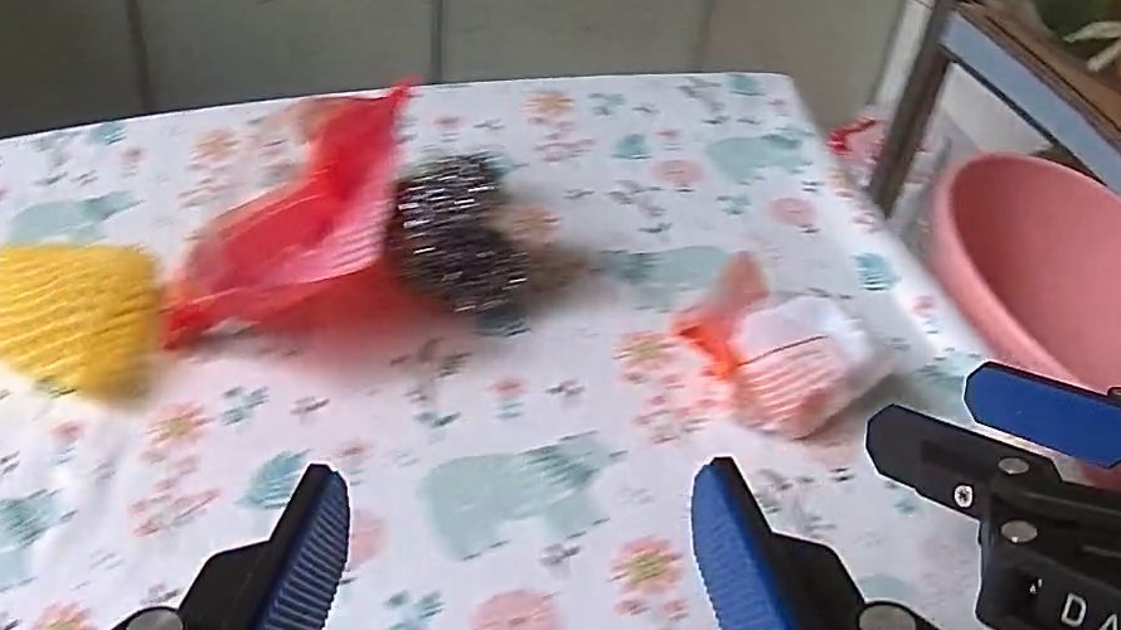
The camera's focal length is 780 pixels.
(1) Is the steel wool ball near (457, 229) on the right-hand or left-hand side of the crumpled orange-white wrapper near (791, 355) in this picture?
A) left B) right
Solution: A) left
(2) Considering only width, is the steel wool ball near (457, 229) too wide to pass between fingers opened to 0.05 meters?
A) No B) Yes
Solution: A) No
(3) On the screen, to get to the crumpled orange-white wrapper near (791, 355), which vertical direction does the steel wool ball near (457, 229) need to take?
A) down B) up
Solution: A) down
